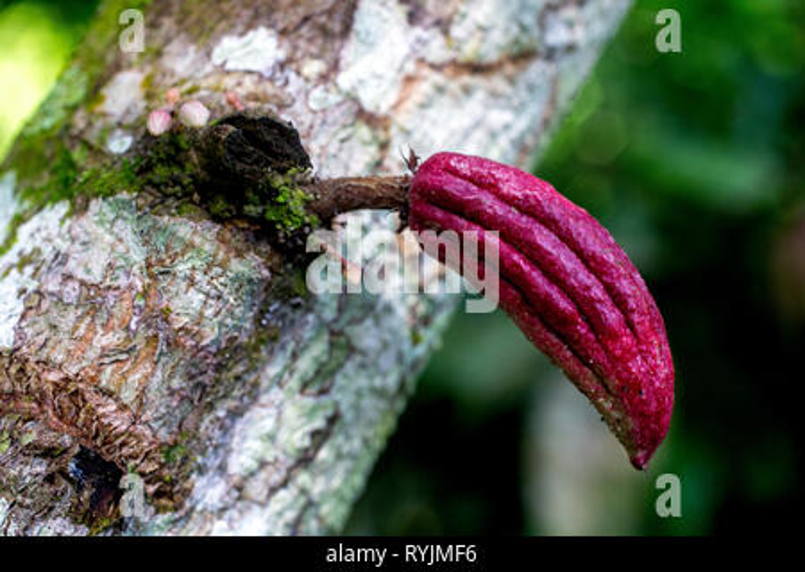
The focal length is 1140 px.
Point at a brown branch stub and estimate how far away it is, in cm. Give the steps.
Position in the image: (358, 195)
Endpoints: (308, 202), (406, 192)
Size in pixels = √((406 − 308)² + (202 − 192)²) = 99 px
Real size ≈ 3.6 cm
Depth = focal length × real size ÷ size in pixels = 1140 × 3.6 ÷ 99 = 41.5 cm
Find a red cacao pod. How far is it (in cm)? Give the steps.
Position in the image: (562, 286)
Endpoints: (448, 154), (669, 422)
Size in pixels = √((669 − 448)² + (422 − 154)²) = 347 px
Real size ≈ 12.4 cm
Depth = focal length × real size ÷ size in pixels = 1140 × 12.4 ÷ 347 = 40.7 cm
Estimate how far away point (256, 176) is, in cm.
40.8
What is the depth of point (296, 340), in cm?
44.9
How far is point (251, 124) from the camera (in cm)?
40.7
